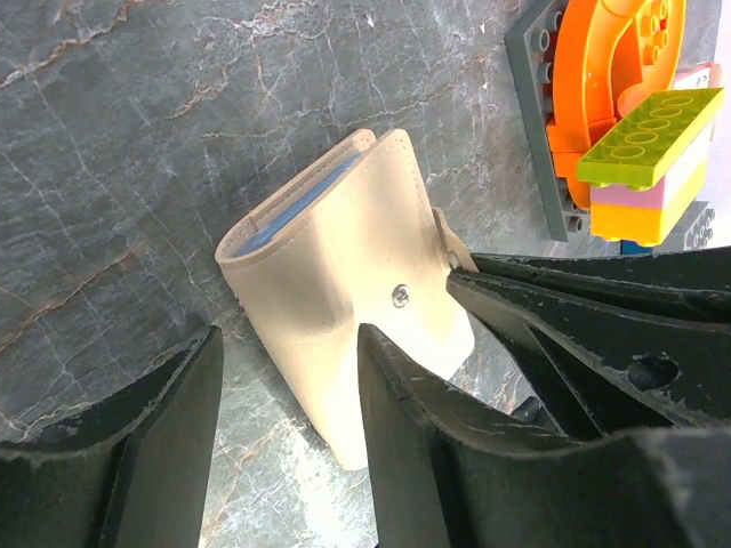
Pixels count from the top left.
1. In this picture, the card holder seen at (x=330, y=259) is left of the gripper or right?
Right
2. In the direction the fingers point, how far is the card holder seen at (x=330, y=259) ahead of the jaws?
14 mm
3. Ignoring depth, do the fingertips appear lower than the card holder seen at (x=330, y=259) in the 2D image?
Yes
